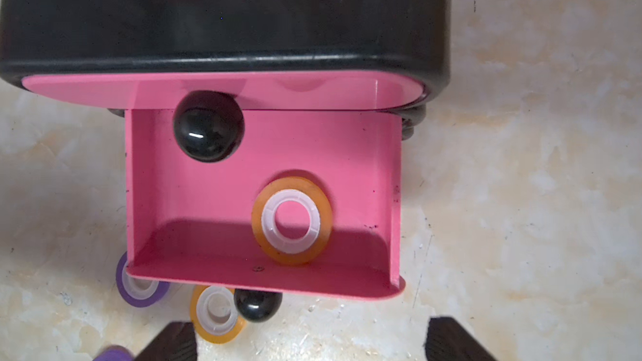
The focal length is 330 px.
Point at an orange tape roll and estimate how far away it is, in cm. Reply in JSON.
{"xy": [291, 222], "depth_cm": 22.1}
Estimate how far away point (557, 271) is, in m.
0.250
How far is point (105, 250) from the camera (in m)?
0.331
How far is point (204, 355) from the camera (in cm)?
30.1
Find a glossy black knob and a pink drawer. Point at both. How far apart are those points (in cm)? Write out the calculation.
Glossy black knob: at (209, 127), depth ~ 13.7 cm
Pink drawer: at (200, 197), depth ~ 23.4 cm
Offset across the image ~ 5.1 cm
Depth offset = 23.4 - 13.7 = 9.7 cm
Total distance = sqrt(offset across the image**2 + depth offset**2) = sqrt(5.1**2 + 9.7**2) = 11.0 cm
